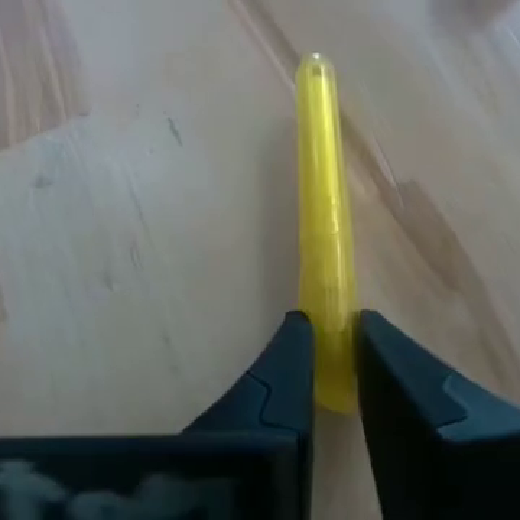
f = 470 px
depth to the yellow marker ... 11 centimeters
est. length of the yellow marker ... 9 centimeters
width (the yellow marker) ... 1 centimeter
